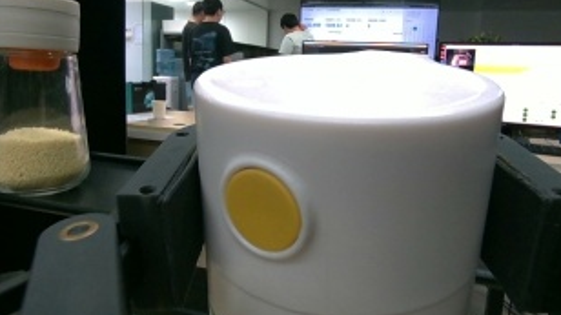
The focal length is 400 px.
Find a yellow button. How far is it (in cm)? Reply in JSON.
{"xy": [263, 210], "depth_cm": 5.8}
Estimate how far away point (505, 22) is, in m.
5.20
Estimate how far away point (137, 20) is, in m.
4.86
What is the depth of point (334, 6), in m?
3.89
